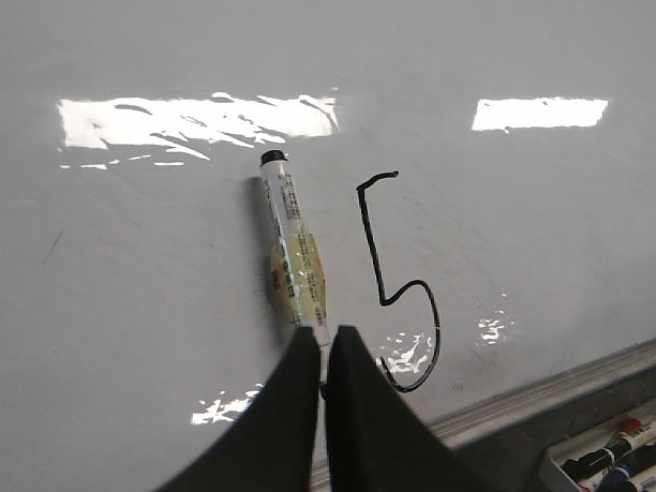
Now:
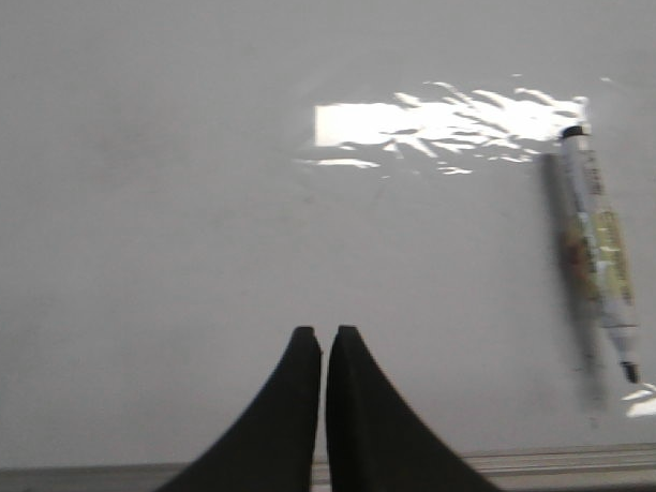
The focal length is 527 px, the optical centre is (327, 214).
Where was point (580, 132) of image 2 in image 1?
[280, 156]
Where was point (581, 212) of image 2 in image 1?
[281, 237]
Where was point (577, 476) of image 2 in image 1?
out of view
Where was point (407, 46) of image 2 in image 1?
[93, 55]
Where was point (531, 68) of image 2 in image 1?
[235, 87]
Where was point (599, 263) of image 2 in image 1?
[295, 287]
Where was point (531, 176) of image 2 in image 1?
[236, 200]
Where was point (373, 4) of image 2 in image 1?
[48, 2]
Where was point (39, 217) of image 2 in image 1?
out of view
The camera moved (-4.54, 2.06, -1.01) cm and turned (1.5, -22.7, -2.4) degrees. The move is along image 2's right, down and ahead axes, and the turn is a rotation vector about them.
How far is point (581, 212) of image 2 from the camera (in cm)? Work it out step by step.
Same point in image 1: (281, 237)
Lens distortion: small
Corrected for the turn = (281, 237) rotated by (-1.5, 22.7, 2.4) degrees = (494, 255)
Disparity in x = 494 − 581 = -87 px
Pixels from centre = 494 − 327 = 167 px
Depth = (focal length × move right − pixels from centre × move ahead) ÷ disparity = (527 × (-4.54) − 167 × (-1.01)) ÷ (-87) = (-2392.58 − (-168.67)) ÷ (-87) = -2223.91 ÷ (-87) = 25.6 cm
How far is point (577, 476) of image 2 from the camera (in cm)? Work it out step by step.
Same point in image 1: out of view, so can't triangulate
Estimated depth ≈ 24.8 cm
